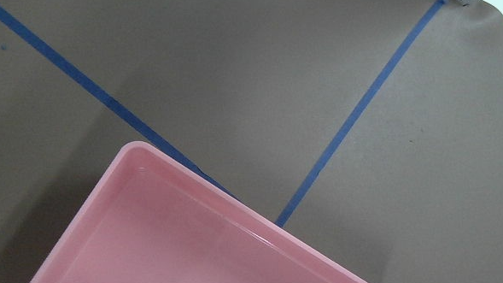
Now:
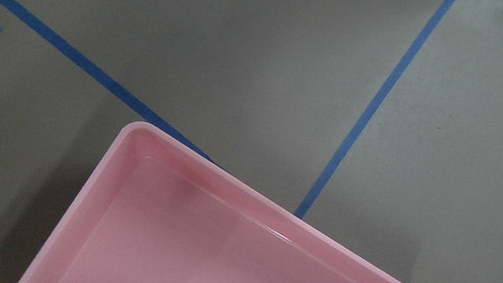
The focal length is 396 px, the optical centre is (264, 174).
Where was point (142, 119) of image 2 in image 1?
[137, 134]
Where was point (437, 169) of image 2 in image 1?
[409, 179]
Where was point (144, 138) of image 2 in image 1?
[141, 155]
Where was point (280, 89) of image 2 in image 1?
[265, 105]
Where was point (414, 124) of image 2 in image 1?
[388, 137]
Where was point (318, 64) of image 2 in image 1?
[301, 82]
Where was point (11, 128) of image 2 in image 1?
[13, 141]
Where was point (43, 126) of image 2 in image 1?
[44, 138]
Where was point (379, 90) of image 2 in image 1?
[357, 106]
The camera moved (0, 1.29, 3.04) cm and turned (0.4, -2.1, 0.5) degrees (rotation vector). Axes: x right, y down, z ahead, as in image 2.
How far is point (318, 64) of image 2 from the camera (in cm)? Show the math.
Match in image 1: (301, 82)
Lens distortion: small
Corrected for the turn = (301, 82) rotated by (-0.4, 2.1, -0.5) degrees = (315, 84)
Disparity in y = 84 - 64 = 20 px
Pixels from centre = 84 - 174 = -90 px
Depth = (focal length × move down - pixels from centre × move ahead) / disparity = (396 × 1.29 - (-90) × 3.04) / 20 = (510.84 - (-273.6)) / 20 = 784.44 / 20 = 39.2 cm
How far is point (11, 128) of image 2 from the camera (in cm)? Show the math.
Match in image 1: (13, 141)
Lens distortion: small
Corrected for the turn = (13, 141) rotated by (-0.4, 2.1, -0.5) degrees = (33, 147)
Disparity in x = 33 - 11 = 22 px
Pixels from centre = 33 - 264 = -231 px
Depth = (focal length × move right - pixels from centre × move ahead) / disparity = (396 × 0 - (-231) × 3.04) / 22 = (0 - (-702.24)) / 22 = 702.24 / 22 = 31.9 cm
